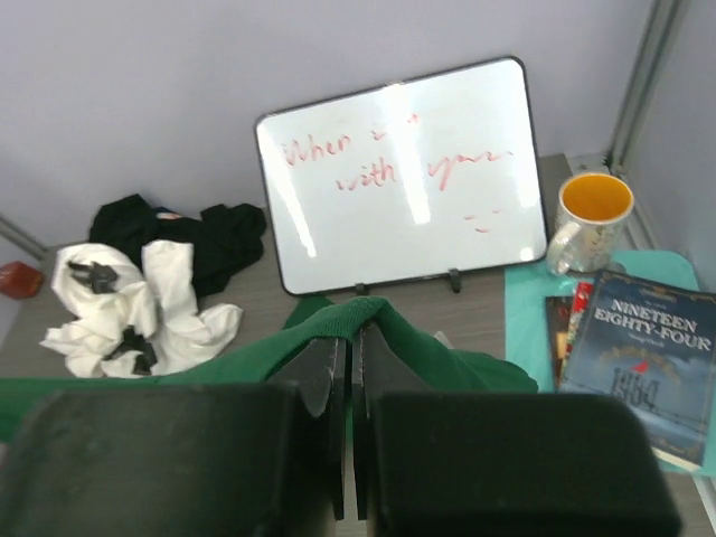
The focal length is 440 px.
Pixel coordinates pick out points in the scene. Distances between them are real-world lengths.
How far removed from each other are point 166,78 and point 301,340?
0.650 metres

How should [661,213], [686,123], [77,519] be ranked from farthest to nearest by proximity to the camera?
[661,213] > [686,123] > [77,519]

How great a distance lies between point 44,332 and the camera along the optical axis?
2.743 feet

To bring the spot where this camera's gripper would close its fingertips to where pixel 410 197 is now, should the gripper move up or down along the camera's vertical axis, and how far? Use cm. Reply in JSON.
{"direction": "up", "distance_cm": 12.5}

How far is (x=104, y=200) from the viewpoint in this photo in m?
0.858

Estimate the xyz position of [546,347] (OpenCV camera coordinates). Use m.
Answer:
(0.254, 0.108, 0.594)

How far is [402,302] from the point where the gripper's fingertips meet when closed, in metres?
0.544

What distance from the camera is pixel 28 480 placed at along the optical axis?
31 millimetres

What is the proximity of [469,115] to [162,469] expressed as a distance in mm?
669

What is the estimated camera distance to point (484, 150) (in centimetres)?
63.4

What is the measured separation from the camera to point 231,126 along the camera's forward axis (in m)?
0.719

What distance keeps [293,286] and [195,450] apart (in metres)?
0.690

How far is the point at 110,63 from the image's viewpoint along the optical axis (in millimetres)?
624

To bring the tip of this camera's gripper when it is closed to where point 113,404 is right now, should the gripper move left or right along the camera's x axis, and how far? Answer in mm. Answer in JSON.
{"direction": "left", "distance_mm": 17}

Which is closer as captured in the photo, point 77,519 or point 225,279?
point 77,519

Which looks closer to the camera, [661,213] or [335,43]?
[335,43]

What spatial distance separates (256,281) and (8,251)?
0.573 meters

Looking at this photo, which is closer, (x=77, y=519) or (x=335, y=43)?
(x=77, y=519)

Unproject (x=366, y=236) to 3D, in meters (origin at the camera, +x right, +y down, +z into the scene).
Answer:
(0.010, -0.049, 0.682)

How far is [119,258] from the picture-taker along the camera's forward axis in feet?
2.325

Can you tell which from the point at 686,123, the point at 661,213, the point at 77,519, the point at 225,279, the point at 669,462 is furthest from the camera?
the point at 225,279

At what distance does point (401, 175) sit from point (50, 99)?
0.553 meters

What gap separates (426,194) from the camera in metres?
0.657

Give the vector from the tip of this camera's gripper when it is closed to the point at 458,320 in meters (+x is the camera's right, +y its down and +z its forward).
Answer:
(0.148, 0.060, 0.499)

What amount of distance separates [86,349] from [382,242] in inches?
20.03

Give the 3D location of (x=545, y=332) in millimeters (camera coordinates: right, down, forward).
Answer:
(257, 90, 605)

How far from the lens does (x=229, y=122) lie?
71.3 centimetres
